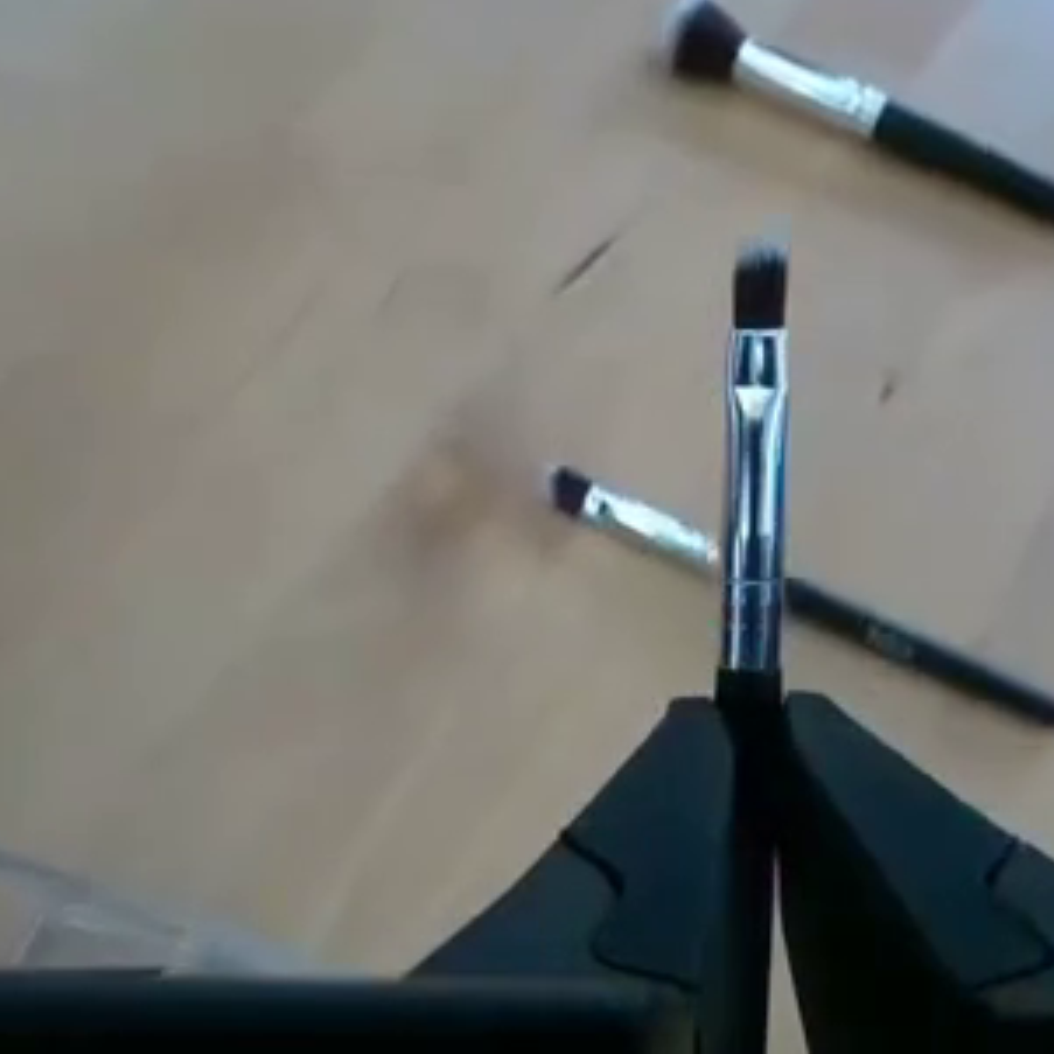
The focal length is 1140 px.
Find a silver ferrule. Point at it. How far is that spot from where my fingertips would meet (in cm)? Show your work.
Where the fingertips would meet: pixel (712, 746), depth: about 11.0 cm
Silver ferrule: pixel (842, 99), depth: about 33.1 cm
Ahead = object depth - fingertip depth = 33.1 - 11.0 = 22.1 cm
Right of the fingertips: about 5.9 cm
Down from the fingertips: about -15.0 cm
Distance = sqrt(ahead^2 + right^2 + down^2) = sqrt(22.1^2 + 5.9^2 + (-15.0)^2) = 27.4 cm
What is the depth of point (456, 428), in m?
0.277
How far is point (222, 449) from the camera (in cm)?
26.7
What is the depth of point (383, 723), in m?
0.242
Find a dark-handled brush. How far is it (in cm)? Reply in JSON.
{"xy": [716, 50], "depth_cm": 33.4}
